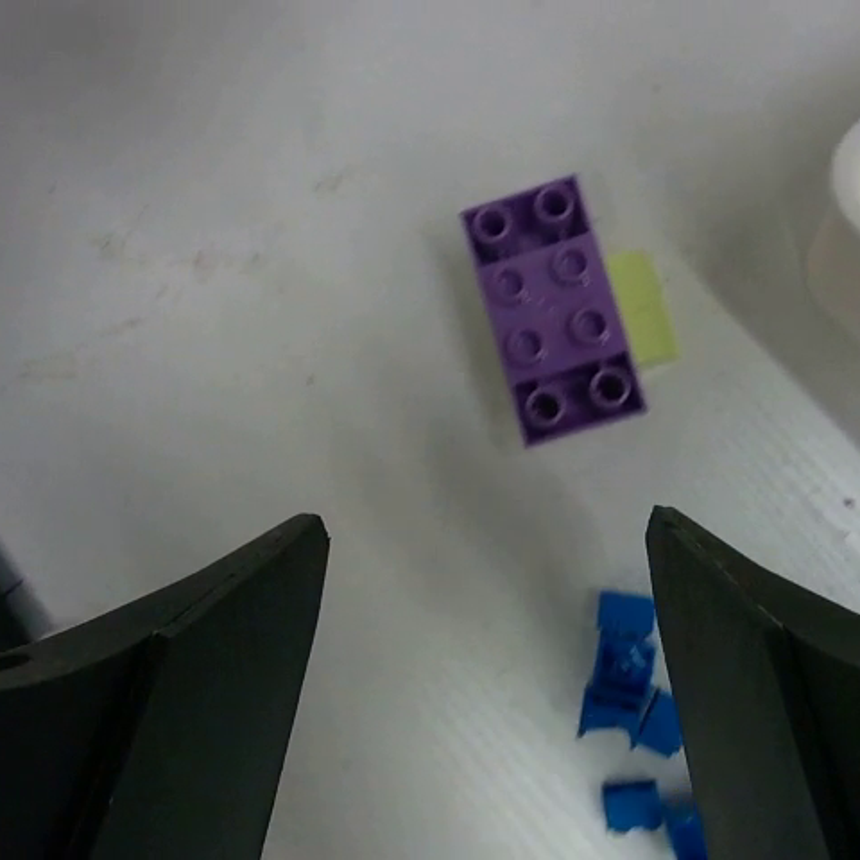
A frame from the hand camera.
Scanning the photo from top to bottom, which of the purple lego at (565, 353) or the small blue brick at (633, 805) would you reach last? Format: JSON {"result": "the small blue brick"}
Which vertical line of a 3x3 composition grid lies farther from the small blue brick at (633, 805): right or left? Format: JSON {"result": "left"}
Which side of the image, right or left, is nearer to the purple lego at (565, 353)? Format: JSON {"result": "right"}
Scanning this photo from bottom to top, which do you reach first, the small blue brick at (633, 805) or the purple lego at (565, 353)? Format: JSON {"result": "the small blue brick"}
